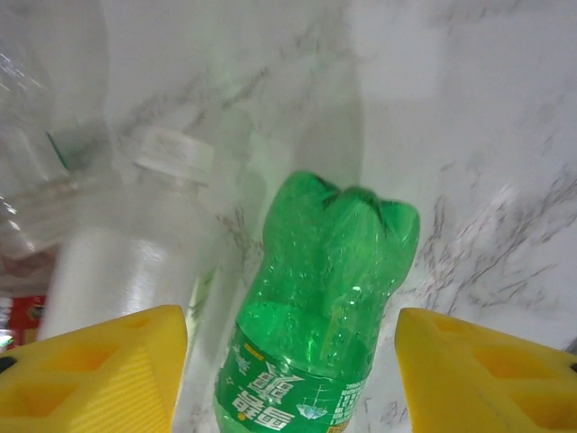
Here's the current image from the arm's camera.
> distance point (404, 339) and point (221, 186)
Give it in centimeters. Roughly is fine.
12 cm or so.
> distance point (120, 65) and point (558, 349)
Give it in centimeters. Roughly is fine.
27 cm or so.
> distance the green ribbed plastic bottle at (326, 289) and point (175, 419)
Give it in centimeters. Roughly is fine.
13 cm or so.
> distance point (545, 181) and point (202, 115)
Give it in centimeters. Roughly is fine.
18 cm or so.
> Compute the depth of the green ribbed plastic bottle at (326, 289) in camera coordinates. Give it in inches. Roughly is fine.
Its depth is about 5 in.
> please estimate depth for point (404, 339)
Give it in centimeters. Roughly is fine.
The depth is 9 cm.
